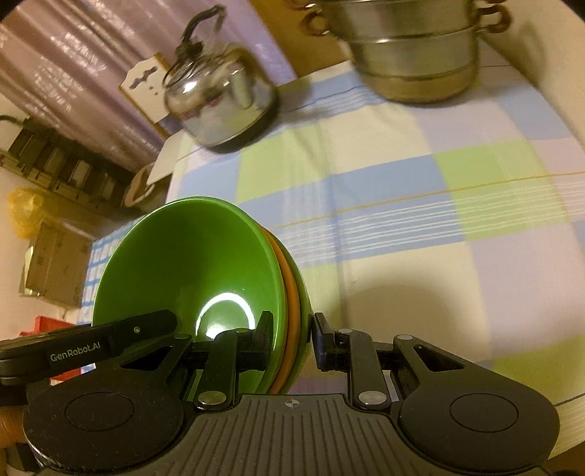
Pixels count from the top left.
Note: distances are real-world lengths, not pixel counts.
1. How far apart, point to point, are the spot at pixel (470, 250) and the spot at pixel (141, 242)?
36.4 cm
2. What is the distance between the spot at pixel (170, 101) and the spot at pixel (406, 102), measured point to point?
46.7 cm
3. What is the true 3D distance from the spot at pixel (405, 113) to the spot at pixel (316, 149)?
17.8 cm
4. From where the camera stands, is the spot at pixel (470, 250) or the spot at pixel (406, 102) closer?
The spot at pixel (470, 250)
5. Let me know the depth of the spot at pixel (325, 124).
48.1 cm
6. Report the depth value at the spot at pixel (405, 113).
40.6 cm
7. Tell me the distance from the viewpoint to the spot at pixel (316, 149).
47.0 cm
8. Guess how far the spot at pixel (170, 101) is from the lens.
46.7 cm
